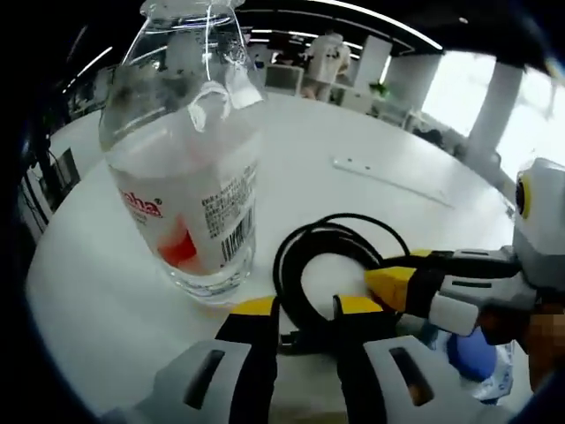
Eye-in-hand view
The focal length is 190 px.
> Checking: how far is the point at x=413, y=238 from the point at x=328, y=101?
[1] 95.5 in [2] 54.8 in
1
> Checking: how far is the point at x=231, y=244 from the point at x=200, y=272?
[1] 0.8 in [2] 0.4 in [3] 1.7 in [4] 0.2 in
1
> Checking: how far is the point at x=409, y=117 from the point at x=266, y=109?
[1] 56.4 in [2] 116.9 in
2
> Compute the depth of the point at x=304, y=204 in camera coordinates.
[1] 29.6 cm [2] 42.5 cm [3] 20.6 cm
3
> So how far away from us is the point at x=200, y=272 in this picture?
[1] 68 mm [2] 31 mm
1
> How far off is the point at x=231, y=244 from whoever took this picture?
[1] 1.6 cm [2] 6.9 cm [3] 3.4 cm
2
